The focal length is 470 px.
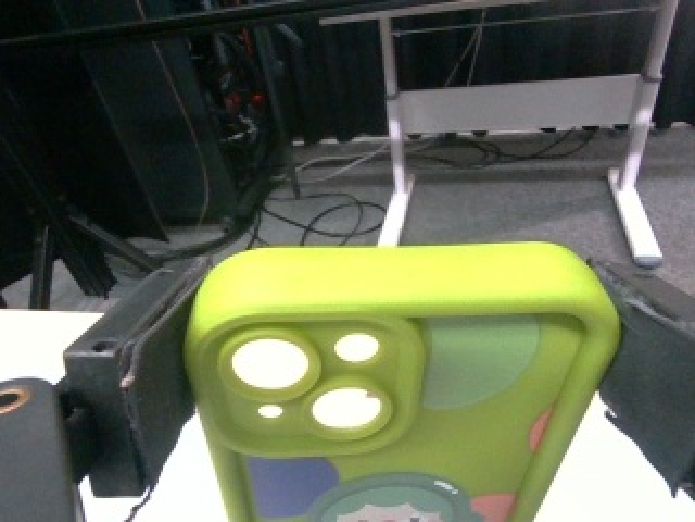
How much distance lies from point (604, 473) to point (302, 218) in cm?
152.4

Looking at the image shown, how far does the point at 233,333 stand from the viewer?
7.6 centimetres

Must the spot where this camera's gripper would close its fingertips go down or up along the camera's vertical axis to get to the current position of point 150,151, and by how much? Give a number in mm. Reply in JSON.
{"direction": "up", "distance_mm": 357}

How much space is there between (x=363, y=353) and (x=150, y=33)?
46.01 inches

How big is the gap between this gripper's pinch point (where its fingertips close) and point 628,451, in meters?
0.301

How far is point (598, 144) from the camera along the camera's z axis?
6.102ft

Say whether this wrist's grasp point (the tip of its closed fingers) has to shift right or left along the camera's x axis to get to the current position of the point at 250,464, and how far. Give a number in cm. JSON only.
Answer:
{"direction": "left", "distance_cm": 2.7}

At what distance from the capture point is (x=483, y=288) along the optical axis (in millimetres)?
75

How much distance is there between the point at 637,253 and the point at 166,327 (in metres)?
1.493

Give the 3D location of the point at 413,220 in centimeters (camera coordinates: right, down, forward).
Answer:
(23.2, -14.1, 165.6)

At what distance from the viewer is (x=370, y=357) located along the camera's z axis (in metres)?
0.079

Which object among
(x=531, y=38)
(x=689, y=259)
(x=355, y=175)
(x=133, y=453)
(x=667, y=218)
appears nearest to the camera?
(x=133, y=453)

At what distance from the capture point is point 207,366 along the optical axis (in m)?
0.078

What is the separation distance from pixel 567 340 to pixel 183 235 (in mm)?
1774

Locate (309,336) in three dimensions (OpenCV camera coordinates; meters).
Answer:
(-0.006, 0.012, 0.077)

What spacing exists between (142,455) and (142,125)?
1564 mm

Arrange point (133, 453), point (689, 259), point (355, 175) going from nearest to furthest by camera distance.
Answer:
point (133, 453) → point (689, 259) → point (355, 175)

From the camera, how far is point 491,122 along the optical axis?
5.060 feet

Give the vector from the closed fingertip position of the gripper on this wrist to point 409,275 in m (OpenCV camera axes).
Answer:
(0.001, -0.004, -0.035)

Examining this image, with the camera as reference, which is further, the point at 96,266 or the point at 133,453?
the point at 96,266

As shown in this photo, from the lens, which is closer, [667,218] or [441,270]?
[441,270]

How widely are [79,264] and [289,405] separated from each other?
5.362ft

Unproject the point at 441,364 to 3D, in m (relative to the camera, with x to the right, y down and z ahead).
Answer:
(0.016, 0.018, 0.081)

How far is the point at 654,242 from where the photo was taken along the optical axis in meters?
1.336

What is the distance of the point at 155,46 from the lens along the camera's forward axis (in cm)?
129.7

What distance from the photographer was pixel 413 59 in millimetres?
1701
